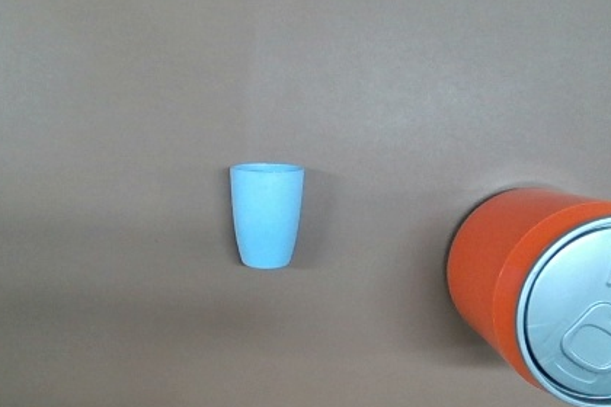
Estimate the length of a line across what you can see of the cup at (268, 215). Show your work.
Real span ≈ 7.0 cm
Edge pixels: (233, 215), (298, 215)
Span in the image = 298 - 233 = 65 px
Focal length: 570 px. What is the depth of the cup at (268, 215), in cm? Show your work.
Distance = focal length × real span / span in the image = 570 × 7.0 / 65 = 61.4 cm
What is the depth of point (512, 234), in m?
0.503
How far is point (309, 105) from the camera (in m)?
0.616
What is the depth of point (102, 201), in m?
0.641
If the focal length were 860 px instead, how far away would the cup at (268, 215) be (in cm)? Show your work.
Distance = focal length × real span / span in the image = 860 × 7.0 / 65 = 92.6 cm
